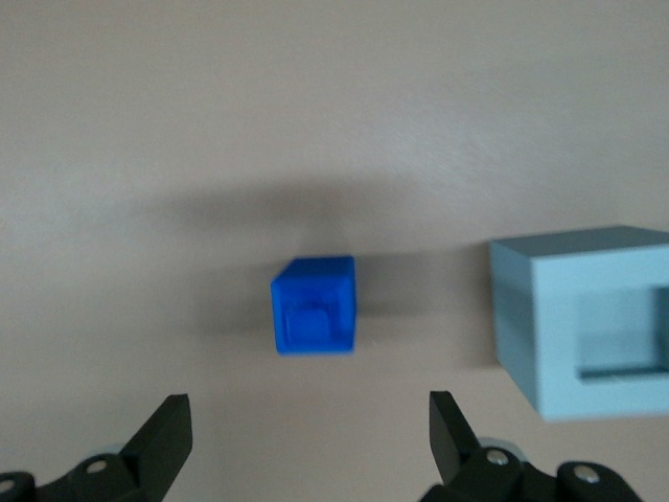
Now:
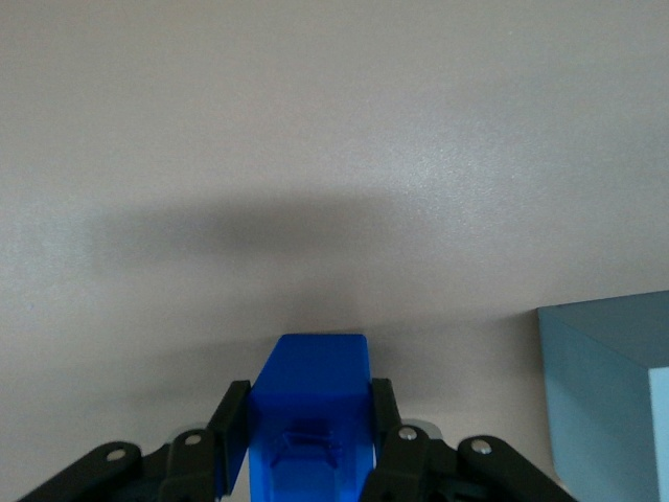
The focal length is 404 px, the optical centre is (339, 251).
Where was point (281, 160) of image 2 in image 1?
[309, 128]
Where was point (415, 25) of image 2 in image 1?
[409, 30]
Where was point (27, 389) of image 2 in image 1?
[125, 291]
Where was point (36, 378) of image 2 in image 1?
[131, 282]
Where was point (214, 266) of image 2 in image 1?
[259, 204]
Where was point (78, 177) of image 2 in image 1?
[163, 138]
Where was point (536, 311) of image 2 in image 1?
[490, 242]
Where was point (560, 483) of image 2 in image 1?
[500, 362]
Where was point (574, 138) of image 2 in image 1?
[522, 116]
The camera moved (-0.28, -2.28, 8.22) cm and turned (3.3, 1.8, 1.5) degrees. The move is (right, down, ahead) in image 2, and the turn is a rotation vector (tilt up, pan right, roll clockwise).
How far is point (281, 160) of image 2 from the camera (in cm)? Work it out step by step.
In image 1: (309, 128)
Lens distortion: small
Without the rotation = (309, 128) rotated by (-3.3, -1.8, -1.5) degrees = (294, 154)
Disparity in x = 294 − 281 = 13 px
Pixels from centre = 294 − 339 = -45 px
Depth = (focal length × move right − pixels from centre × move ahead) ÷ disparity = (404 × (-0.28) − (-45) × 8.22) ÷ 13 = (-113.12 − (-369.9)) ÷ 13 = 256.78 ÷ 13 = 19.8 cm
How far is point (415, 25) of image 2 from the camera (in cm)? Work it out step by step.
In image 1: (409, 30)
Lens distortion: small
Without the rotation = (409, 30) rotated by (-3.3, -1.8, -1.5) degrees = (389, 59)
Disparity in y = 59 − 25 = 34 px
Pixels from centre = 59 − 251 = -192 px
Depth = (focal length × move down − pixels from centre × move ahead) ÷ disparity = (404 × (-2.28) − (-192) × 8.22) ÷ 34 = (-921.12 − (-1578.24)) ÷ 34 = 657.12 ÷ 34 = 19.3 cm
